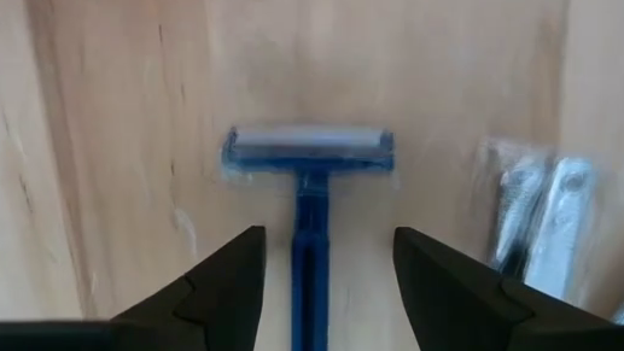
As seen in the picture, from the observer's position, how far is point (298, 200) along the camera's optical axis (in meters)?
0.11

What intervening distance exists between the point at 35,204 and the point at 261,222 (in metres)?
0.06

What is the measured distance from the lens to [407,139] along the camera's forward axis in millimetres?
105

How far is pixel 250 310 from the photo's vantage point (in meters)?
0.09

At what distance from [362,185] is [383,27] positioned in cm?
4.1

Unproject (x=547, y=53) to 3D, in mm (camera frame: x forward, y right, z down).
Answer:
(102, 60, -31)

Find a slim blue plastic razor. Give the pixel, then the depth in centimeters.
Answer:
(309, 188), 10.5 centimeters

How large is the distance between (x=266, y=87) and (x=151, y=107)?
30 mm

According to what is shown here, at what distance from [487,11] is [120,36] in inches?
3.64

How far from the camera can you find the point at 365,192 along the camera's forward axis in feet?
0.35

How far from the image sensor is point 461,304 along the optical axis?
73 mm

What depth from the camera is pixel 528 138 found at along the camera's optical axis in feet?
0.35

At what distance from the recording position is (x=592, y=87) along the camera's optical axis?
0.10 metres

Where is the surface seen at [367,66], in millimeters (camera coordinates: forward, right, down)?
(101, 14, -28)

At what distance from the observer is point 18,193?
10.2cm
